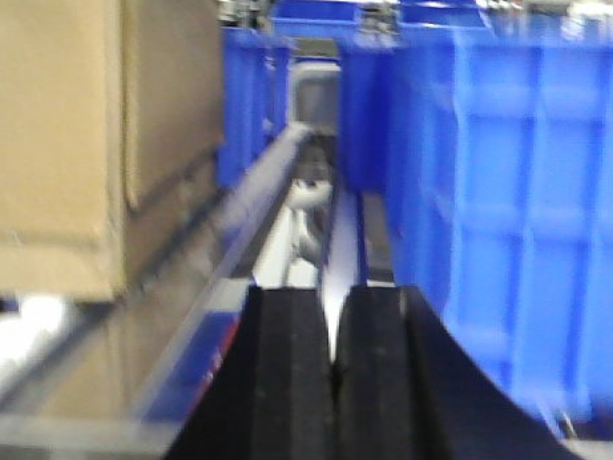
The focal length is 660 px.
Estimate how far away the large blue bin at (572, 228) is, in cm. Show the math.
True span ~ 16.4 cm
Opposite edges: (572, 41), (572, 408)
Apparent span = 408 - 41 = 367 px
Depth = focal length * true span / apparent span = 660 * 16.4 / 367 = 29.5 cm
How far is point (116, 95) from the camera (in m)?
0.386
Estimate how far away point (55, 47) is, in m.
0.373
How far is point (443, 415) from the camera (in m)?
0.077
